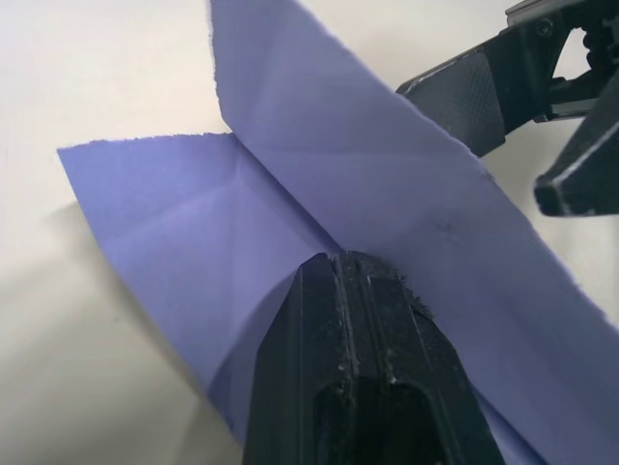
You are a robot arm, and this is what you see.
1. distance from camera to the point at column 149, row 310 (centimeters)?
~8.3 centimeters
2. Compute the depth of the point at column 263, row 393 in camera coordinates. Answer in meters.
~0.059 meters
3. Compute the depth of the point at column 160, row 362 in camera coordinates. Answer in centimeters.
~8.7 centimeters
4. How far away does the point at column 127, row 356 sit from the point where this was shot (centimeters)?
~8.5 centimeters
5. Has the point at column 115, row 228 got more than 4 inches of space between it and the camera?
no
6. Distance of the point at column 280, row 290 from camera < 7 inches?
yes
